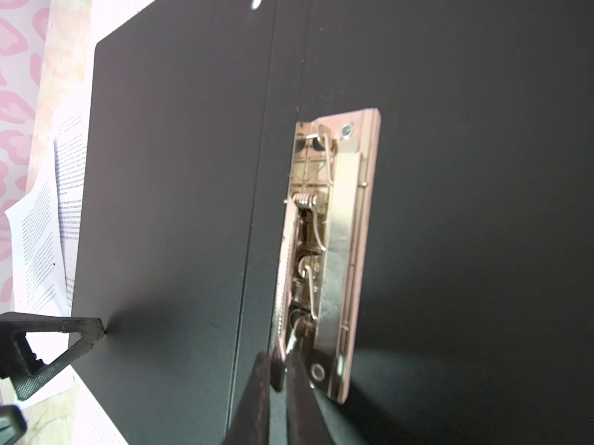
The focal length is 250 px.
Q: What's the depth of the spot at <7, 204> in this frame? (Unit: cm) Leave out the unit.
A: 44.2
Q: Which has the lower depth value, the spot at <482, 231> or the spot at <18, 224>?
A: spot at <482, 231>
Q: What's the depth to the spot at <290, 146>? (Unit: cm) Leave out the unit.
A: 11.0
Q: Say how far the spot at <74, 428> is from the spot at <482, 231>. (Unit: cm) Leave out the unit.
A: 36.1
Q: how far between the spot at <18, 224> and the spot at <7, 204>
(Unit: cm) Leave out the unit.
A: 12.2
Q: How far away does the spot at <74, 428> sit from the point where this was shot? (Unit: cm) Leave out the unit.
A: 22.5
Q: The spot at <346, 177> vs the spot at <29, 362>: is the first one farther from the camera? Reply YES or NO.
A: NO
